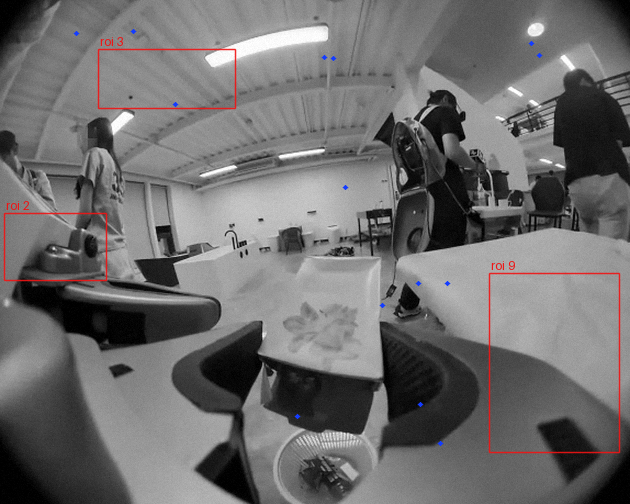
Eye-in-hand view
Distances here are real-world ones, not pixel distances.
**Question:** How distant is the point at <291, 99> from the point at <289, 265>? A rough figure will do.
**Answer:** 2.9m

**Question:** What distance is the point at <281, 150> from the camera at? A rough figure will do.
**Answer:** 3.9m

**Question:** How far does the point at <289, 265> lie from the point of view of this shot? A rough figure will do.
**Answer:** 3.2m

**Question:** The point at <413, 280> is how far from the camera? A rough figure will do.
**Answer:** 0.3m

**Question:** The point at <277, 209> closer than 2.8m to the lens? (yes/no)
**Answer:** No

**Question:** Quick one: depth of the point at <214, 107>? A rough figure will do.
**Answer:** 1.8m

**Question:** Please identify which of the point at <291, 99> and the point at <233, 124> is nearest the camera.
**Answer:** The point at <291, 99>

